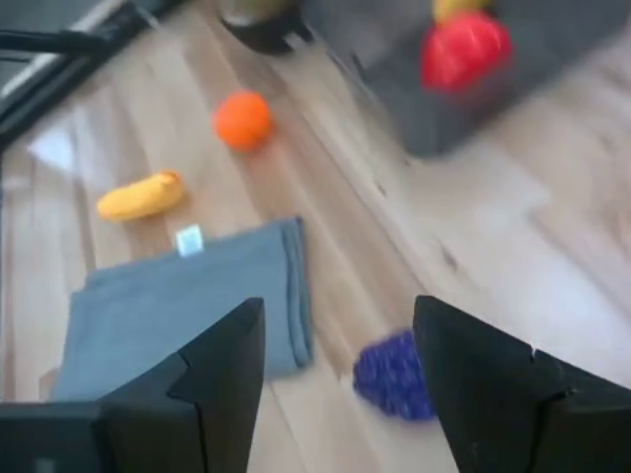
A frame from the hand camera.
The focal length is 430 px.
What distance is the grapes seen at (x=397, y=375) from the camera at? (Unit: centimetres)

Roughly 22.1 cm from the viewpoint.

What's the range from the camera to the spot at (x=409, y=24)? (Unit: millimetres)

369 mm, roughly.

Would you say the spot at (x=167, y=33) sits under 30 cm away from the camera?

no

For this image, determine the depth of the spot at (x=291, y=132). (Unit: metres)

That's 0.386 m.

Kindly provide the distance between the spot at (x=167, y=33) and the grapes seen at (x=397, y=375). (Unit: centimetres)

That's roughly 53.1 cm.

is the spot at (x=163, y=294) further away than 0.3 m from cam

yes

